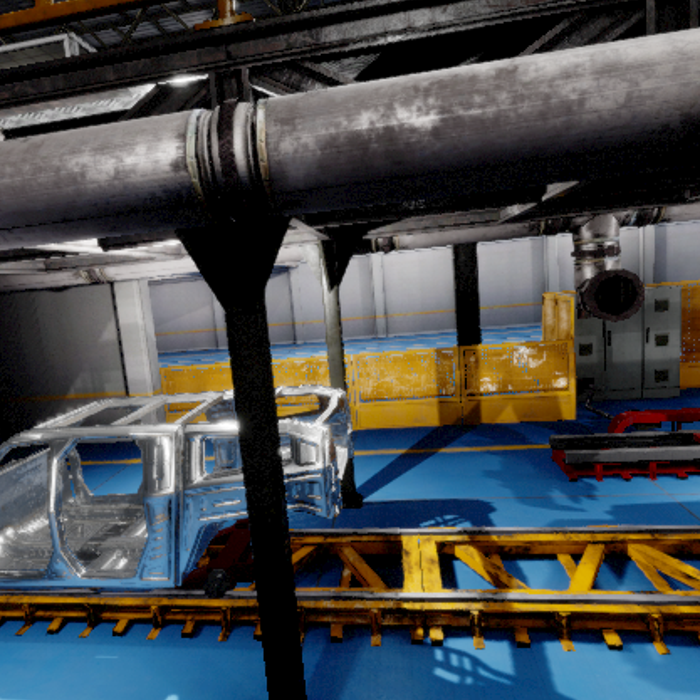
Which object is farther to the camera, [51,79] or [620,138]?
[51,79]

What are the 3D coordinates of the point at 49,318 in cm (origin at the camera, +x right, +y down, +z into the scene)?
(-627, -65, 1066)

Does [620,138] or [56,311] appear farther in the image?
[56,311]

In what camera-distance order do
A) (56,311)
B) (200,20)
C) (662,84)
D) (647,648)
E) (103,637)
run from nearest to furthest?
(662,84), (647,648), (103,637), (56,311), (200,20)

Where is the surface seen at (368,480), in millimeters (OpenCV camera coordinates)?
(236, 1925, 7849)

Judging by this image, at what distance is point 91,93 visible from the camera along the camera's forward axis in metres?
2.74

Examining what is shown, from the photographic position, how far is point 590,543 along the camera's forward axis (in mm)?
5385

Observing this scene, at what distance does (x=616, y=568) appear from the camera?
5.26 meters

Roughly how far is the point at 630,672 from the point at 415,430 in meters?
6.43

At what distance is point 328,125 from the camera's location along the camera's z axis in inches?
84.6

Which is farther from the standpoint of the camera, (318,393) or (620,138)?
(318,393)

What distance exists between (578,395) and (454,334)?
13822mm

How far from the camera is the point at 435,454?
885 cm

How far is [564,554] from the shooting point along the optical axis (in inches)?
213

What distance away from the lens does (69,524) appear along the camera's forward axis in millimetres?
6082

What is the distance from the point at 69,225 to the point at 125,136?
1.61ft

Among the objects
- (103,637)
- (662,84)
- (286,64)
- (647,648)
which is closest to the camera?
(662,84)

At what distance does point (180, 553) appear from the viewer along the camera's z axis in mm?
4358

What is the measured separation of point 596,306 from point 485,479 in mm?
2776

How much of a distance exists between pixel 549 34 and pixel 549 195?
1875 millimetres

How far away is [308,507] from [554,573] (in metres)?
2.65

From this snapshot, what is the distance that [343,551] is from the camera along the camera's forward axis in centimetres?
548

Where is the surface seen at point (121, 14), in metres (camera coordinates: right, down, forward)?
(-5.03, -7.33, 11.54)
